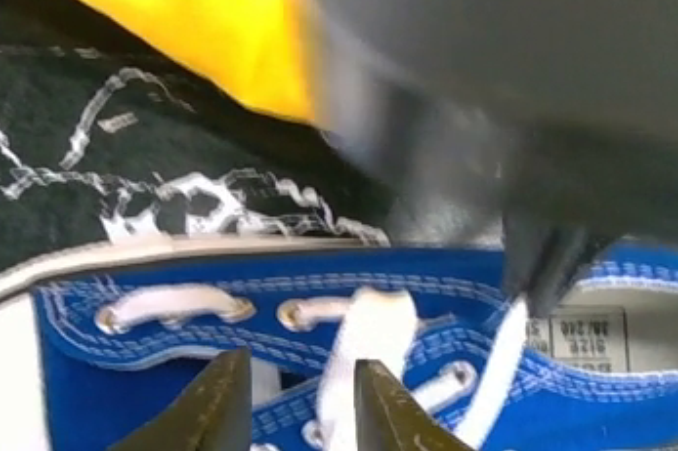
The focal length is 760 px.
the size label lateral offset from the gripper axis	right: 3.3 inches
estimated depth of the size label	9.3 inches
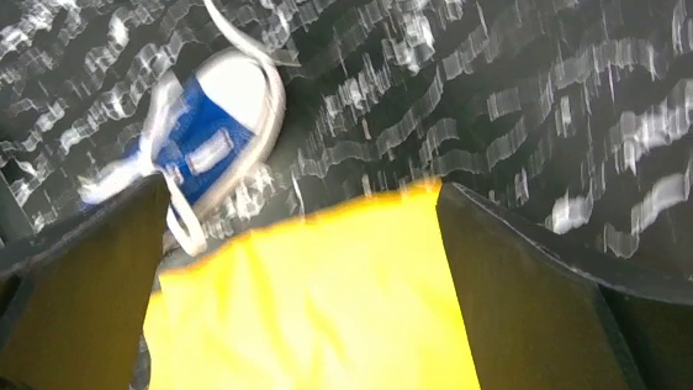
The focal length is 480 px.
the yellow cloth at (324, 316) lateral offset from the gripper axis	right: 0.7 inches
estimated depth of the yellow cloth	13.8 inches
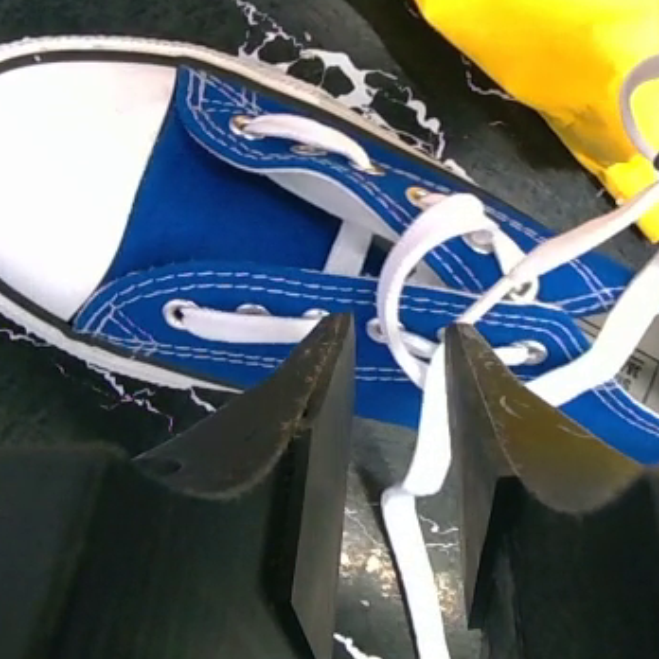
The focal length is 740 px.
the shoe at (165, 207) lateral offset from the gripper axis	left: 2.3 inches
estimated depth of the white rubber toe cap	6.8 inches
